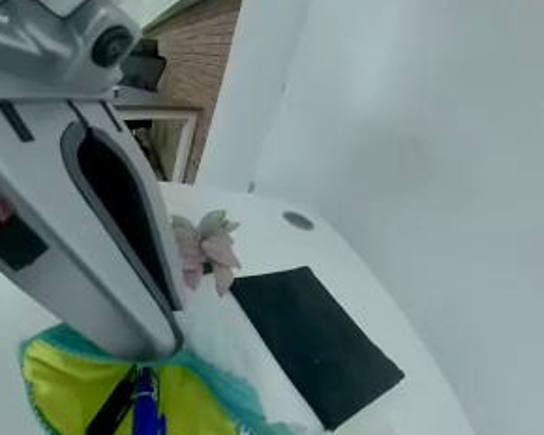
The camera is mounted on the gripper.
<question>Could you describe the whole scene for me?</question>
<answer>A grey and white gripper reaches in from the left over a white table with a curved edge. On the table are a black flat square, a pink and green plant-like object, some white material, and a yellow item with teal edging next to a blue pen and a black one. Behind the table is a plain pale wall, with a brick wall visible farther back.</answer>
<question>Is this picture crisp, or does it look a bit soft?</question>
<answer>It looks a bit soft, with fine details blurred.</answer>
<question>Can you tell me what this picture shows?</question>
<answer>A gripper hangs over a white table holding a dark flat square, a pink and green flower-like object, and a yellow and teal item with pens by it.</answer>
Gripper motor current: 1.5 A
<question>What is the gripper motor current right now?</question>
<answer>The gripper motor current is 1.5 A.</answer>
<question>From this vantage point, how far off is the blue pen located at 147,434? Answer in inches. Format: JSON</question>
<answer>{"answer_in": 2.8}</answer>
